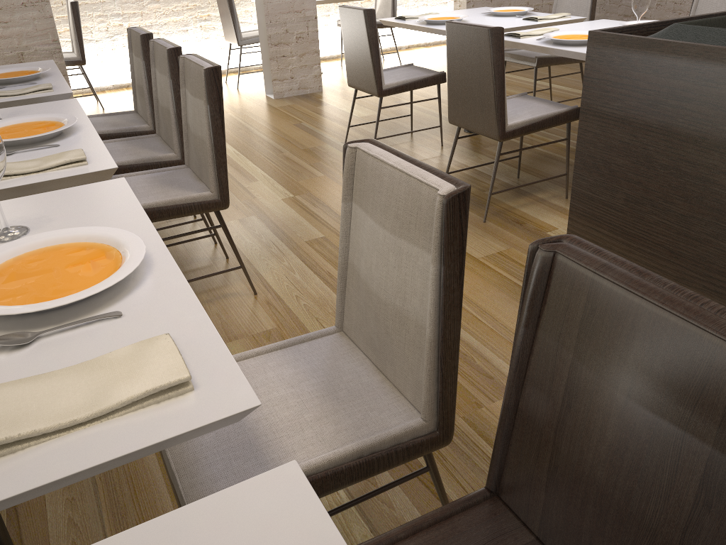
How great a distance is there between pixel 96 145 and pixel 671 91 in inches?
65.9

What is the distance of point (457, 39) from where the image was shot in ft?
9.58

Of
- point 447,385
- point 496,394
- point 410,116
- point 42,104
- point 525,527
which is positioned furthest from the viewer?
point 410,116

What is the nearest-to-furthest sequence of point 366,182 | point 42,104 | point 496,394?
point 366,182 → point 496,394 → point 42,104

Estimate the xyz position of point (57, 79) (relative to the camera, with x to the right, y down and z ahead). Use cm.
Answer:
(-139, -76, 286)

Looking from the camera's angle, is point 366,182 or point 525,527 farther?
point 366,182

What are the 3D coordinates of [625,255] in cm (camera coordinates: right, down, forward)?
(87, 3, 207)

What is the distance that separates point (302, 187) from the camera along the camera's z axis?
3.61 metres

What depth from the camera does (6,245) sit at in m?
1.18

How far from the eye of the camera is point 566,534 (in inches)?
34.6

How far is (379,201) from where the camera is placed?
1.20 m

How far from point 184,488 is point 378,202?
61cm

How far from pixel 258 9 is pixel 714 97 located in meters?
4.59

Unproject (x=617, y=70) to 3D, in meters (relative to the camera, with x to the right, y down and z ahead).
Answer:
(0.78, -0.54, 1.92)

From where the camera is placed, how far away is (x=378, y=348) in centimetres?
130

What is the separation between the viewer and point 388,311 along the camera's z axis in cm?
122

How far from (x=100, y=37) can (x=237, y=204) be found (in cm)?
378

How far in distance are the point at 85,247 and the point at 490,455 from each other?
1164 millimetres

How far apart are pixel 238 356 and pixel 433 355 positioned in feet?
1.52

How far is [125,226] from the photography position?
1.31 meters

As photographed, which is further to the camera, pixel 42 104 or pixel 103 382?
pixel 42 104

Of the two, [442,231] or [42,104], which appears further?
[42,104]

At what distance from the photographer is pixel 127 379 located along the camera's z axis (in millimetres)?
812
